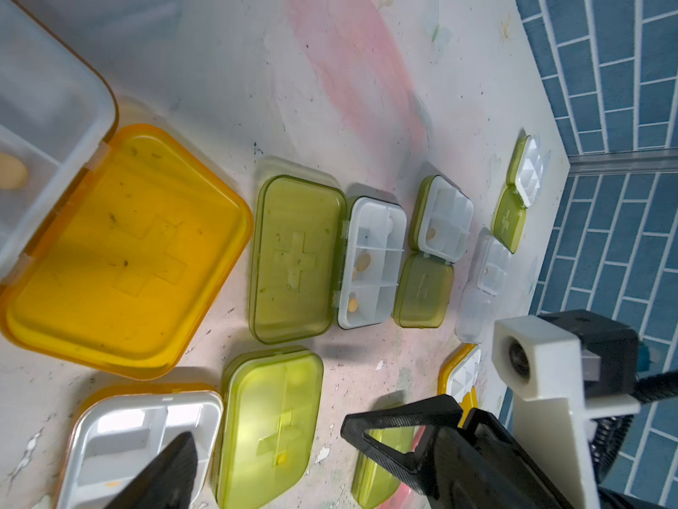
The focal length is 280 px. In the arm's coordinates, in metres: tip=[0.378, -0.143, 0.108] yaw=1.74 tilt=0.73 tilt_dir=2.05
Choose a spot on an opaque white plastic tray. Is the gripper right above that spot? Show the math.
Opaque white plastic tray: pixel (18, 101)
Going straight down, the gripper lands at: (208, 331)
Error right in the image ~ -0.058 m
Error up in the image ~ 0.104 m
Image right, in the arm's axes = (cos(yaw), sin(yaw)) = (cos(1.74), sin(1.74)) = (-0.168, 0.986)
Image up, in the arm's axes = (-sin(yaw), cos(yaw)) = (-0.986, -0.168)
Move = error right * image right + error up * image up = -0.058 * (-0.168, 0.986) + 0.104 * (-0.986, -0.168) = (-0.093, -0.075) m
New position = tip + move = (0.378, -0.143) + (-0.093, -0.075) = (0.285, -0.218) m
Distance to move = sqrt((-0.093)**2 + (-0.075)**2) = 0.119 m
Lined up (within 0.02 m)? 0.119 >= 0.02, so no
